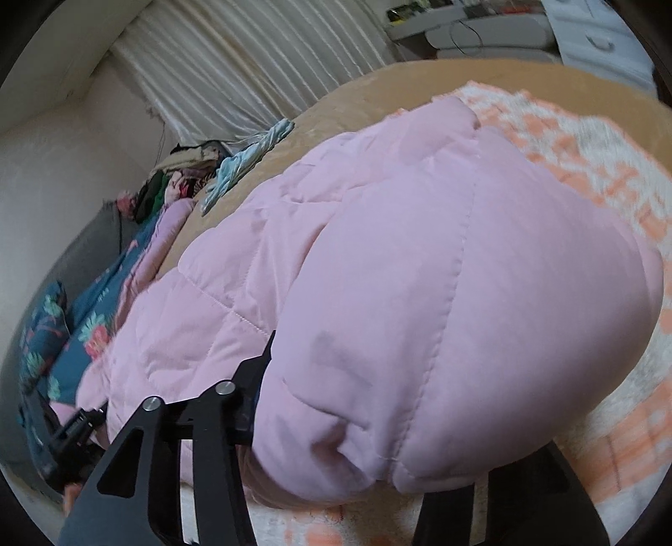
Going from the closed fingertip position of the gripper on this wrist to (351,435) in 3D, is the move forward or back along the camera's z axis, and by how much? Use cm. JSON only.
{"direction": "back", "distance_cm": 7.1}

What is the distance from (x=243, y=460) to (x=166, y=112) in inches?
115.55

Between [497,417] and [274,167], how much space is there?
734 millimetres

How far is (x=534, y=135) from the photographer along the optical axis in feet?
0.590

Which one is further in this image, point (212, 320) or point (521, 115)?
point (521, 115)

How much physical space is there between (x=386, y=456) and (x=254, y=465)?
4.4 cm

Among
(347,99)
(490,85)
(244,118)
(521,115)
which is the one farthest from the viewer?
(244,118)

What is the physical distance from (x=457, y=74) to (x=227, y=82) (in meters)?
2.313

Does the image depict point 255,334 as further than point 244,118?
No

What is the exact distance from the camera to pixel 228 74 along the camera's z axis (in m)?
1.725

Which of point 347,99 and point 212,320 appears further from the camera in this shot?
point 347,99

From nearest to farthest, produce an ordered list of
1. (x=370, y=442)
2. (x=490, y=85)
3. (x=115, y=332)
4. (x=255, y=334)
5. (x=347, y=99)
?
(x=370, y=442) → (x=255, y=334) → (x=490, y=85) → (x=115, y=332) → (x=347, y=99)

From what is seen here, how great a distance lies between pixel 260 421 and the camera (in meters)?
0.065

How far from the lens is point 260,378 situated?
0.078 metres

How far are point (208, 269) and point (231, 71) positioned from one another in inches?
102.89

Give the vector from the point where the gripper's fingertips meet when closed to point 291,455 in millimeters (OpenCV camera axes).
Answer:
(-13, 13, -72)

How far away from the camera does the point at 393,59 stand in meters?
1.830

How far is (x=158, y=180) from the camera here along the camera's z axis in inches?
65.19

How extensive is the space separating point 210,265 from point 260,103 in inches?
100.55

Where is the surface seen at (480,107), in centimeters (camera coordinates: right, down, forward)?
(21.1, -24.2, 26.7)

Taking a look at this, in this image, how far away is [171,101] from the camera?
174.5cm

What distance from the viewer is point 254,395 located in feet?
0.237

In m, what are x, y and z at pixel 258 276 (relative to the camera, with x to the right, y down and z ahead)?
(-0.043, 0.001, 0.142)

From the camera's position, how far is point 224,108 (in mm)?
1961

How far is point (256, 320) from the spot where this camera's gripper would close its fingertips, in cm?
4.4

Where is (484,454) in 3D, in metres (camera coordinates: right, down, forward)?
(0.036, 0.043, 0.042)

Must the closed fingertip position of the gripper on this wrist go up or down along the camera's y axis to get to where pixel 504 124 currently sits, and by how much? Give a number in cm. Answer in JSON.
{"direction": "up", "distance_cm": 21.5}
